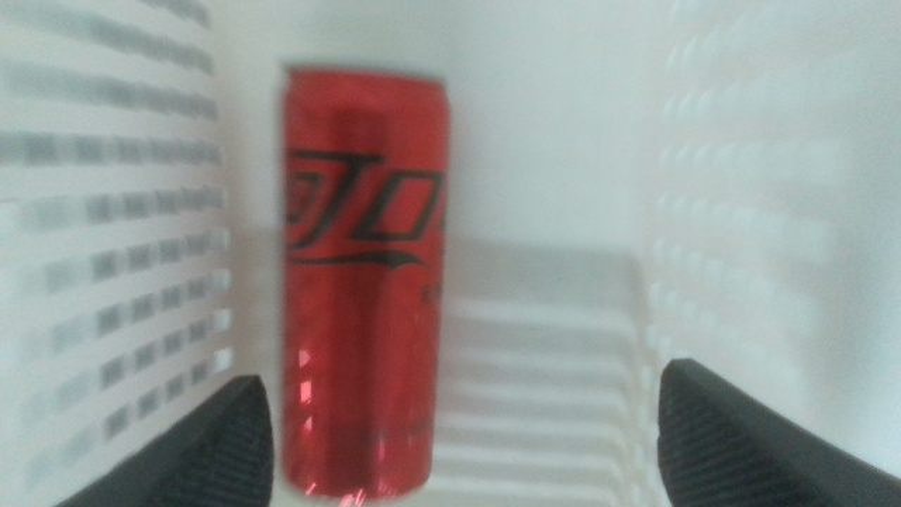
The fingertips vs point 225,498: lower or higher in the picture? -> Higher
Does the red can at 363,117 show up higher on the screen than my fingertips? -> Yes
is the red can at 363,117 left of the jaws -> Yes
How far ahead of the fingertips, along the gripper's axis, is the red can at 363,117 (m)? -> 0.085m
